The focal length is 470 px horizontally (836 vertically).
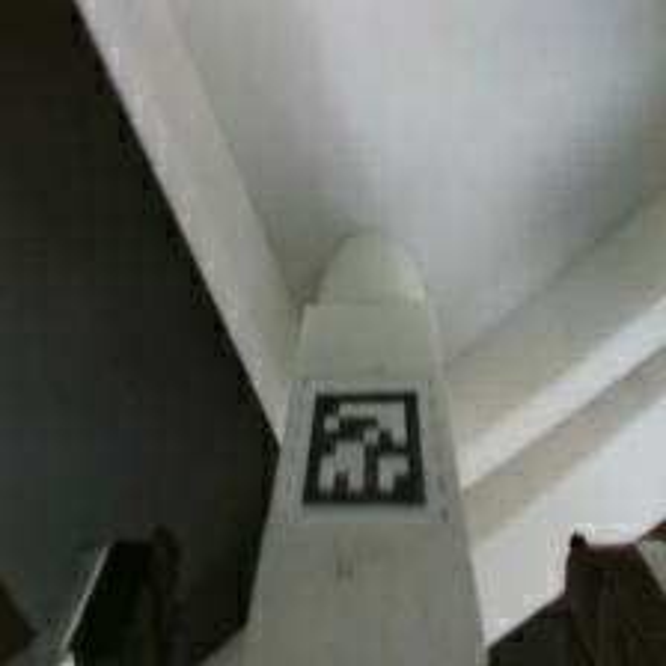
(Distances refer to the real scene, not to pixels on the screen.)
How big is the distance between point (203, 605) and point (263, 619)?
0.434ft

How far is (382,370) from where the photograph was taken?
3.80 inches

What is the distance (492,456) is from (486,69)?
0.186 feet

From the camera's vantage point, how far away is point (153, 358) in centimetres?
15.6

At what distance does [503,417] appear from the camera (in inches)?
4.83

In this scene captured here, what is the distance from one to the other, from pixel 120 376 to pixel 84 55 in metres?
0.06

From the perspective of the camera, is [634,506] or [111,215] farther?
[111,215]

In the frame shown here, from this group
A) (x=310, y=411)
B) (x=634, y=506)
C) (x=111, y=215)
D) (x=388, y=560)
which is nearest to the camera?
(x=388, y=560)

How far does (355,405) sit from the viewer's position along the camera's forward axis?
9.1 centimetres

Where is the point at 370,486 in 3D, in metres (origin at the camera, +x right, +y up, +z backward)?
(0.005, -0.015, -0.078)

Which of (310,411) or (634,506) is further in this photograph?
(634,506)

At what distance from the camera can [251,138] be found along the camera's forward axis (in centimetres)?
13.2

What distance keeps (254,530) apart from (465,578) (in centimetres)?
11.9

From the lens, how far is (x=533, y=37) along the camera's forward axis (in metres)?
0.12

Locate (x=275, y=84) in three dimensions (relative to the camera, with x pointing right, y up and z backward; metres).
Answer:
(-0.017, 0.037, -0.128)

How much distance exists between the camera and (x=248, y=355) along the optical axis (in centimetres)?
11.9

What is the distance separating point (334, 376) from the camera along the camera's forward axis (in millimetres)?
97

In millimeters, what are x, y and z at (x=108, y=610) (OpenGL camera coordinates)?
(-35, -24, -72)

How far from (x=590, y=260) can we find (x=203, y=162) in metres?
0.11

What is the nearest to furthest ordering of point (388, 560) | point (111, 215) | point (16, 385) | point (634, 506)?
point (388, 560) < point (634, 506) < point (111, 215) < point (16, 385)

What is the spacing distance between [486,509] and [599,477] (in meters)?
0.03

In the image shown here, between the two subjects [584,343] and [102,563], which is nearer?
[102,563]

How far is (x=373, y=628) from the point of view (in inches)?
2.43
